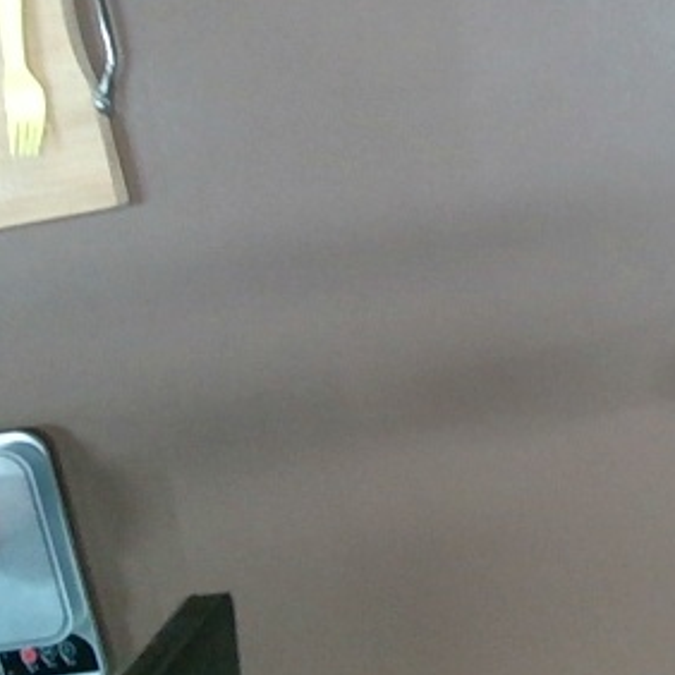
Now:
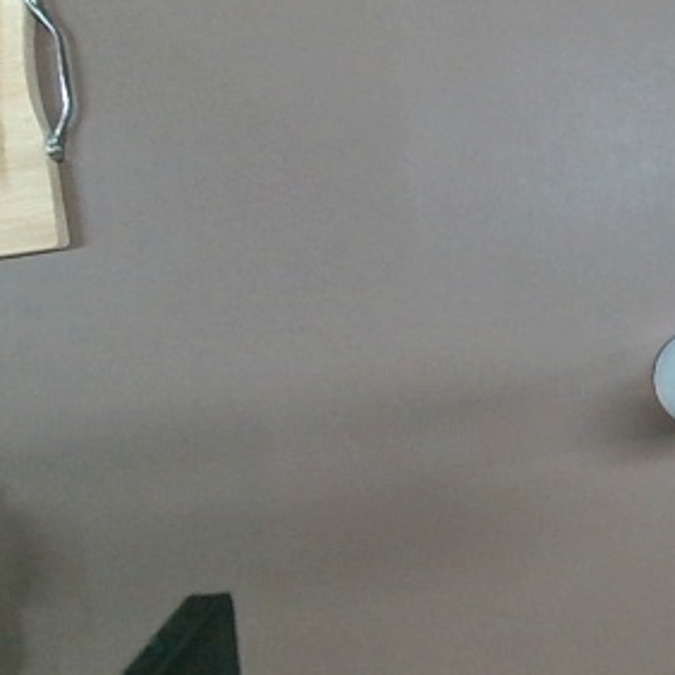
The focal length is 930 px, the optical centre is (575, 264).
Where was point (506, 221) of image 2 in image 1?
[580, 162]
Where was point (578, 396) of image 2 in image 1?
[662, 346]
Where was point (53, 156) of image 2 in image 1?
[103, 111]
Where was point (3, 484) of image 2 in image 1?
[90, 441]
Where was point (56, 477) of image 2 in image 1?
[139, 434]
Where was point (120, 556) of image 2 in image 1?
[208, 509]
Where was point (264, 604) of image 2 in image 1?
[351, 554]
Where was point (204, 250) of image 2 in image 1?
[265, 203]
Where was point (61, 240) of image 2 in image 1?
[119, 198]
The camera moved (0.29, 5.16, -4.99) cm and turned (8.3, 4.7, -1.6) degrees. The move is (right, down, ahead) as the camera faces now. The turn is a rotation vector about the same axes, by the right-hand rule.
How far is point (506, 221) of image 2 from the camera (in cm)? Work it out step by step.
Same point in image 1: (580, 162)
Lens distortion: small
Without the rotation = (580, 162) rotated by (-8.3, -4.7, 1.6) degrees = (505, 296)
Disparity in y = 296 − 221 = 75 px
Pixels from centre = 296 − 264 = 32 px
Depth = (focal length × move down − pixels from centre × move ahead) / disparity = (930 × 5.16 − 32 × (-4.99)) / 75 = (4798.8 − (-159.68)) / 75 = 4958.48 / 75 = 66.1 cm
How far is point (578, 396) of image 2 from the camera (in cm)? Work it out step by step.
Same point in image 1: (662, 346)
Lens distortion: small
Without the rotation = (662, 346) rotated by (-8.3, -4.7, 1.6) degrees = (582, 485)
Disparity in y = 485 − 396 = 89 px
Pixels from centre = 485 − 264 = 221 px
Depth = (focal length × move down − pixels from centre × move ahead) / disparity = (930 × 5.16 − 221 × (-4.99)) / 89 = (4798.8 − (-1102.79)) / 89 = 5901.59 / 89 = 66.3 cm
